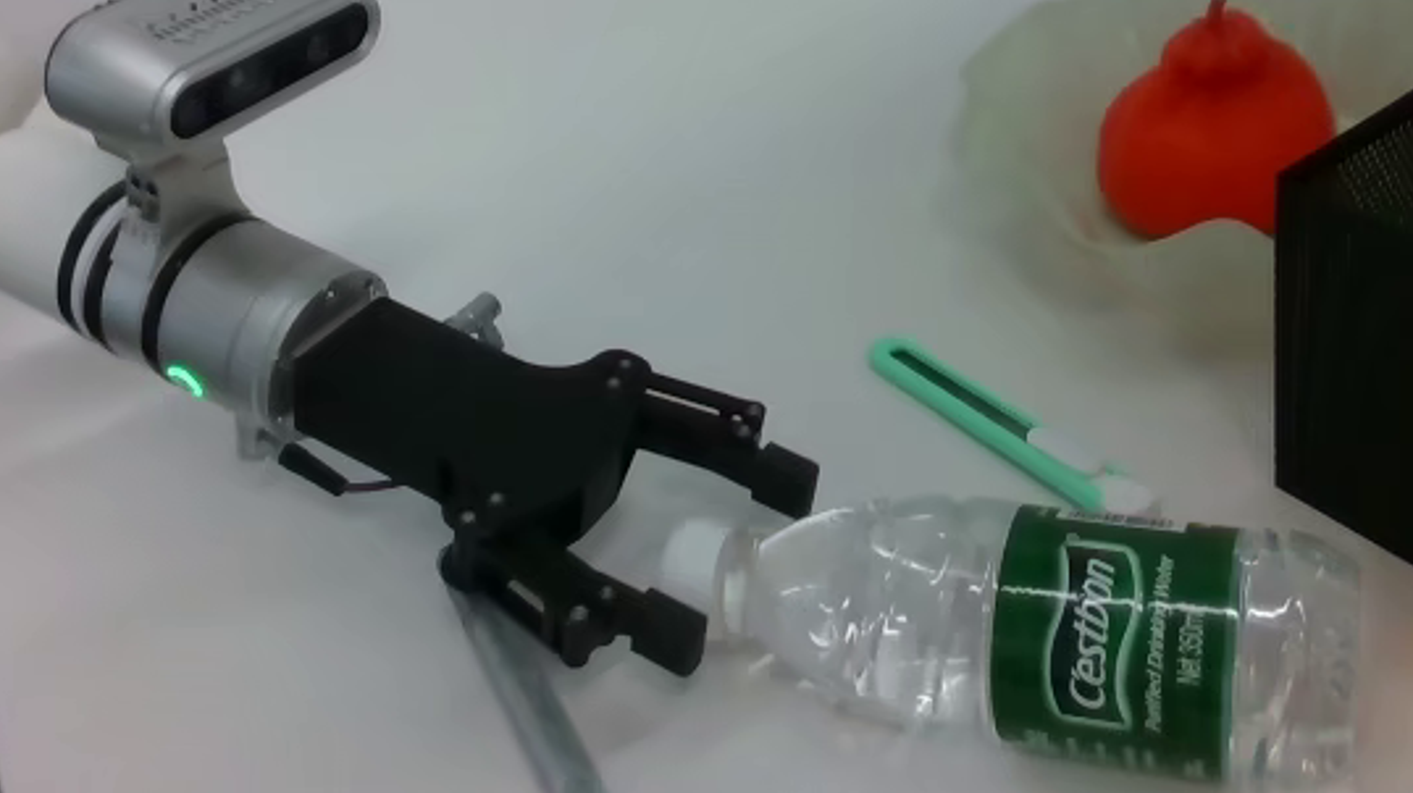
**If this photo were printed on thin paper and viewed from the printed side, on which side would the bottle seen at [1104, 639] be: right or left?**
Right

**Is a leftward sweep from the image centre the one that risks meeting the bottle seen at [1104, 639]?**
No

